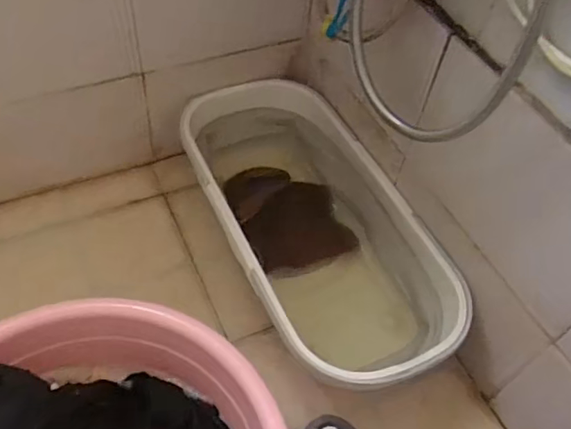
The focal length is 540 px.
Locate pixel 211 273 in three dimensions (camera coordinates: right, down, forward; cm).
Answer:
(-11.4, 9.0, 82.9)

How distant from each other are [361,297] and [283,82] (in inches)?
14.17

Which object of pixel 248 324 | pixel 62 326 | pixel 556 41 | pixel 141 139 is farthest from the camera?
pixel 141 139

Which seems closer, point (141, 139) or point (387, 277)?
point (387, 277)

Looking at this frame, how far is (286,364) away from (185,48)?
485 mm

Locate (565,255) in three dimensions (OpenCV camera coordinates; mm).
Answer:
(285, 41, 561)

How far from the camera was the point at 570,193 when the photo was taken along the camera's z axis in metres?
0.54

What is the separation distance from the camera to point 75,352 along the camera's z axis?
624mm

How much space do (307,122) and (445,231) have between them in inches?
11.31

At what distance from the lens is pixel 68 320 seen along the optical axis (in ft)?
1.96

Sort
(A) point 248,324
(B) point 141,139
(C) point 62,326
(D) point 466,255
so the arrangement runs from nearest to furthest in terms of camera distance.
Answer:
(C) point 62,326, (D) point 466,255, (A) point 248,324, (B) point 141,139

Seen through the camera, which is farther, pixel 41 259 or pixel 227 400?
pixel 41 259

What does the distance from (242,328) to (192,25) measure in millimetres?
448

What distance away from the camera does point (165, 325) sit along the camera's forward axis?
614mm

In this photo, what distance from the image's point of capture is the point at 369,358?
0.73m

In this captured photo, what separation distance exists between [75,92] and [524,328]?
69.6cm

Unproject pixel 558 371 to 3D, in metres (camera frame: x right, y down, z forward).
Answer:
(0.306, 0.175, 0.617)

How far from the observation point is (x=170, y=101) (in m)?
0.87

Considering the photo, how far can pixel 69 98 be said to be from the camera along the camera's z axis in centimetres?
81.6

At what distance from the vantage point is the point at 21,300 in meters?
0.78

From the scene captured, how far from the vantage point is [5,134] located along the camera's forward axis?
2.674 ft

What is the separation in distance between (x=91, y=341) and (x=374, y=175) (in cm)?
45.8

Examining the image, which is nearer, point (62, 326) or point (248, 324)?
point (62, 326)
